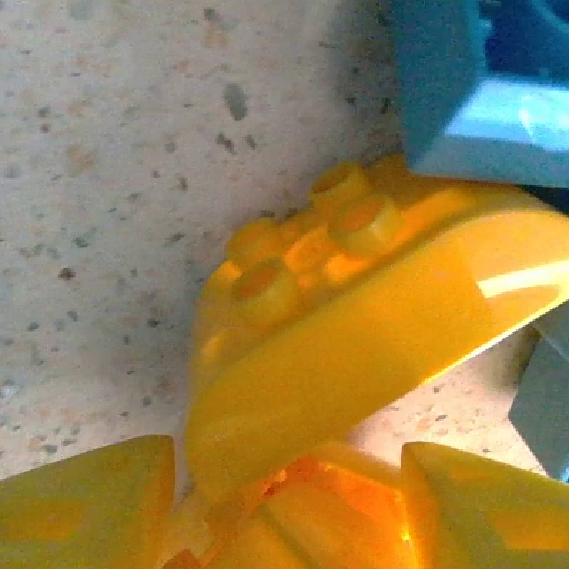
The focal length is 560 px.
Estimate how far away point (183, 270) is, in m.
0.098
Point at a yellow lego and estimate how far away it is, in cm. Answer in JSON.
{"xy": [341, 305], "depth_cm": 6.7}
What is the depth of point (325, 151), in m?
0.091
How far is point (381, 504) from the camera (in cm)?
9.0
